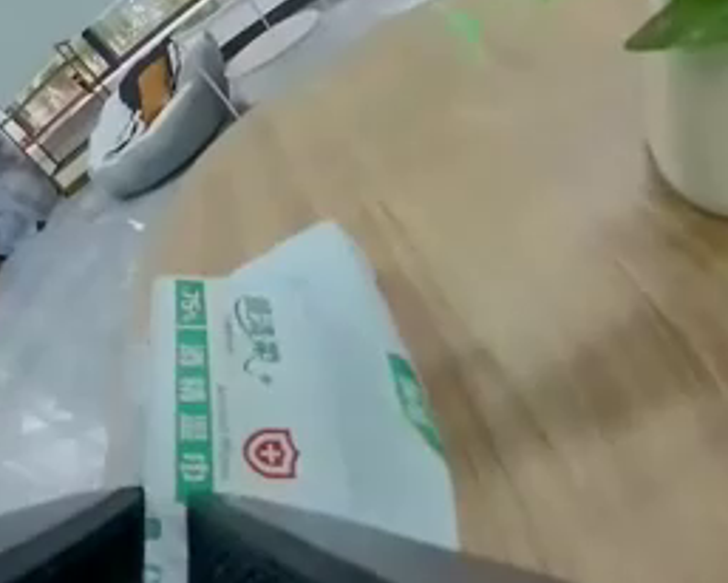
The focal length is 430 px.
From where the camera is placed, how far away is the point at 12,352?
148.6 centimetres

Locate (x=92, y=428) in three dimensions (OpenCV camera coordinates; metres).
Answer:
(-0.773, 0.429, 1.057)

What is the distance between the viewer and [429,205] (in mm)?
258

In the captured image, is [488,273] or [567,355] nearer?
[567,355]

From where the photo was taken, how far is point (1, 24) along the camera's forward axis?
1905 mm

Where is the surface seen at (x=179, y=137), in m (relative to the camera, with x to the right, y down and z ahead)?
(-0.756, -0.688, 1.676)

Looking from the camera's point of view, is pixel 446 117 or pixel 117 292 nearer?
pixel 446 117

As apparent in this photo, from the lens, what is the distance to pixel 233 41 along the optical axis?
254.2 centimetres

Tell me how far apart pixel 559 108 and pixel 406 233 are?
0.118 meters

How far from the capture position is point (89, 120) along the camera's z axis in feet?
8.054

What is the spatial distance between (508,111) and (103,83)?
317.7 cm

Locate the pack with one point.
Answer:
[296, 389]

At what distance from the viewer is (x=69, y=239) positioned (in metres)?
1.954

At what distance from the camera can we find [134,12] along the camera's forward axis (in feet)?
7.662

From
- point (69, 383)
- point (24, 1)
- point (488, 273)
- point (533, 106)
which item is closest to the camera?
point (488, 273)

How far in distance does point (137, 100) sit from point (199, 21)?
102.3cm

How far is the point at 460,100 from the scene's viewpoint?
0.305 metres

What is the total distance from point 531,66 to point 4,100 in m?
3.556
